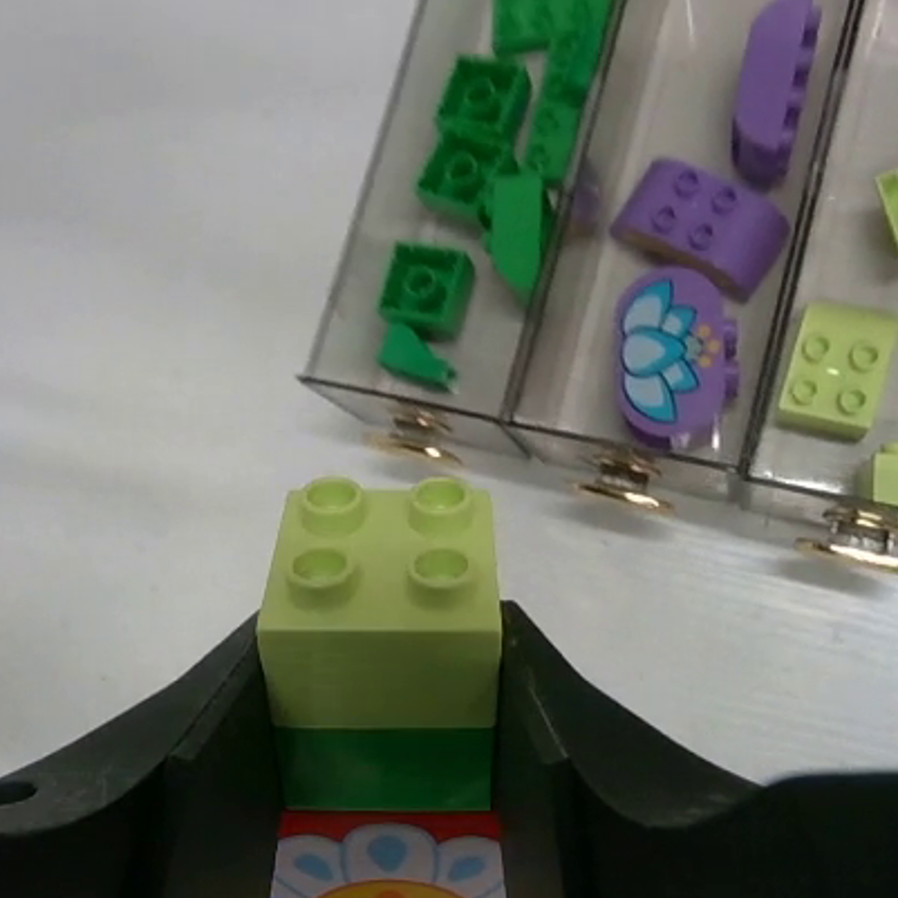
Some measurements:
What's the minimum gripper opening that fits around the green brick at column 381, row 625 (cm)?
Somewhere near 3.1 cm.
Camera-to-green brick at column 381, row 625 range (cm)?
About 11.3 cm.
